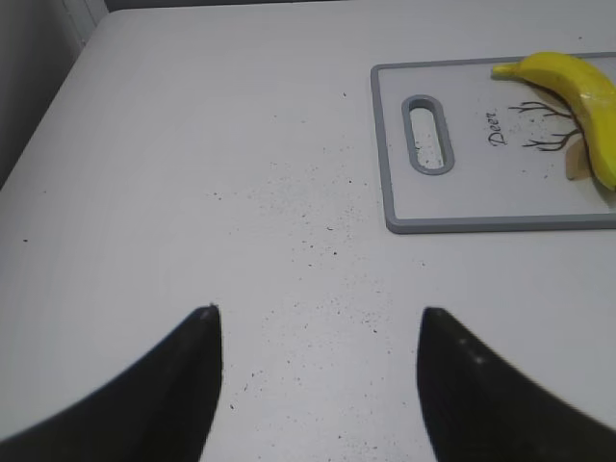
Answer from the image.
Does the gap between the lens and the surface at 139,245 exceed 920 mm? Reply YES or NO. NO
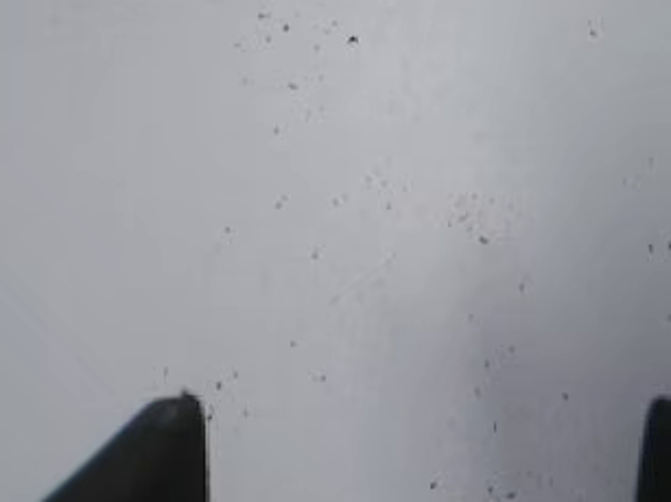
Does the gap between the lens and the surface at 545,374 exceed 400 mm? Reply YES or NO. NO
